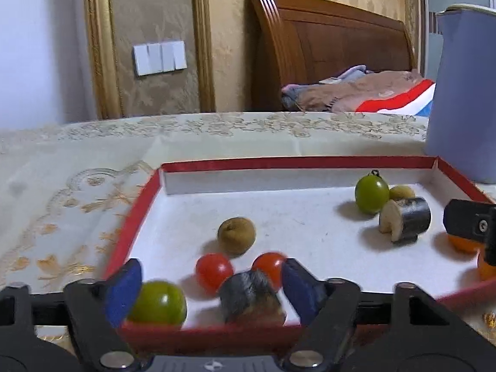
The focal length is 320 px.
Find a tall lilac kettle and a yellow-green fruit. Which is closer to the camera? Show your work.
Tall lilac kettle: pixel (482, 107), depth ≈ 29.7 cm
Yellow-green fruit: pixel (235, 232), depth ≈ 23.7 cm
Depths: 23.7 < 29.7
Answer: yellow-green fruit
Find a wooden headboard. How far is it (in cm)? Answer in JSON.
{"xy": [309, 39], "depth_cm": 126.1}
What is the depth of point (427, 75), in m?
2.842
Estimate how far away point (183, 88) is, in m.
1.017
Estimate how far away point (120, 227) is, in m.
0.283
